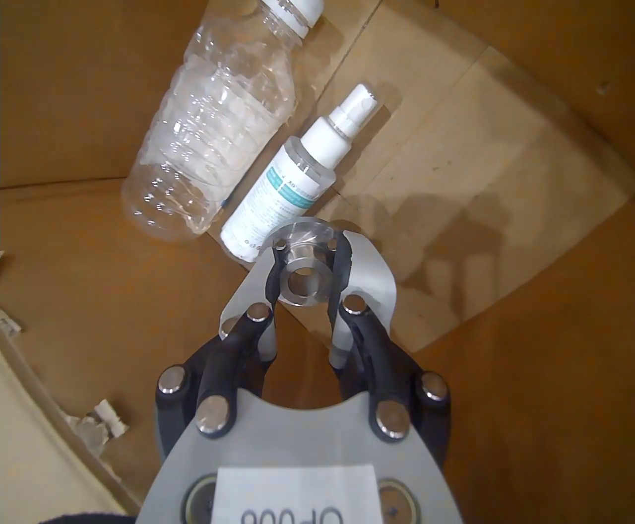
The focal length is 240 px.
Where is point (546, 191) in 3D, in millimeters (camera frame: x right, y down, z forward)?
(130, -33, 118)

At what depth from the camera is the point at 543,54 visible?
0.088 meters

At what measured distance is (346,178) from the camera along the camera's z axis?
0.530 feet

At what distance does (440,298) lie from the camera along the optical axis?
15.8 centimetres

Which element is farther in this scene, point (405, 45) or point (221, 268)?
point (221, 268)

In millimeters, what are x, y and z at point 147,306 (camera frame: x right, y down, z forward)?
(-107, 37, 156)

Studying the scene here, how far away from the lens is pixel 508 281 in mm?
138

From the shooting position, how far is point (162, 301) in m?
0.164

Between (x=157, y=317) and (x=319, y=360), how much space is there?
0.128 m

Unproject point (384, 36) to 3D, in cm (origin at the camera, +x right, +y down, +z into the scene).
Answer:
(4.4, -12.4, 12.8)

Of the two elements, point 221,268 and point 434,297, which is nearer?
point 434,297

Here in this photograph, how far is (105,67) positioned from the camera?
0.142 m

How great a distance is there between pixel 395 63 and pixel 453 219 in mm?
97

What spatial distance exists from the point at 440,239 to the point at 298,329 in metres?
0.136

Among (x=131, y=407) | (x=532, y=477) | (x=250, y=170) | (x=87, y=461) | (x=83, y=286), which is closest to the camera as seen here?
(x=532, y=477)

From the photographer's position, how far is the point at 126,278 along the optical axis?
16.1 centimetres

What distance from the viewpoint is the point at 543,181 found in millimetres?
118

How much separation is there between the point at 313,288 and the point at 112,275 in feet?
0.456

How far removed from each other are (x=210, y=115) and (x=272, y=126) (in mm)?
36

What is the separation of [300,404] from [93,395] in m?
0.121

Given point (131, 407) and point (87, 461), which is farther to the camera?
point (131, 407)

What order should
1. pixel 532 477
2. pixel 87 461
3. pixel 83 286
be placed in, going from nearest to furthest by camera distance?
1. pixel 532 477
2. pixel 87 461
3. pixel 83 286

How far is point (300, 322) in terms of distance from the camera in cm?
21.3
